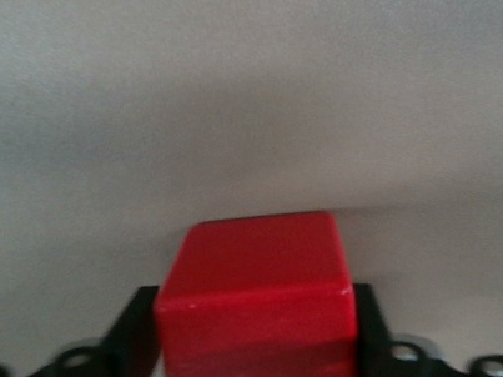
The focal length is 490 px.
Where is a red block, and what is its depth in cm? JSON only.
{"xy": [255, 317], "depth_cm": 11.9}
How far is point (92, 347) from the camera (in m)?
0.120
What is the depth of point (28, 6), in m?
0.144
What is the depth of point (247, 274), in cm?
12.7
